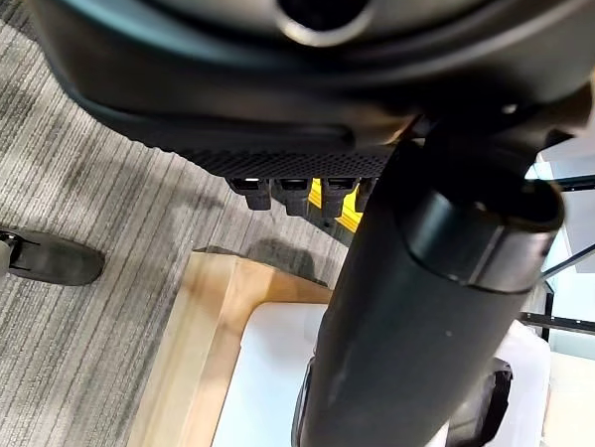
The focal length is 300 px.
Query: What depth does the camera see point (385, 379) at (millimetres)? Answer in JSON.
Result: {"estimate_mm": 79}
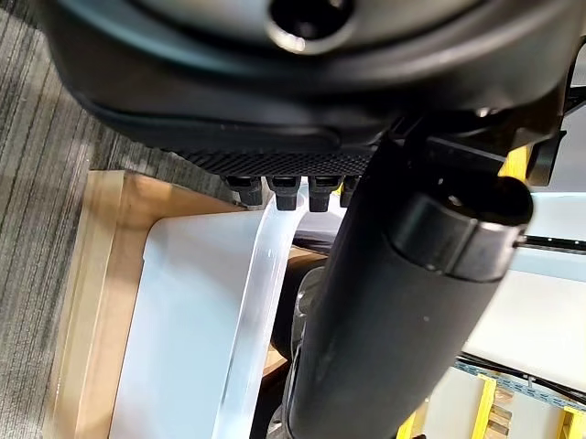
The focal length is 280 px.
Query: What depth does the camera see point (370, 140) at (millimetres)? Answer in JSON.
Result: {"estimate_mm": 66}
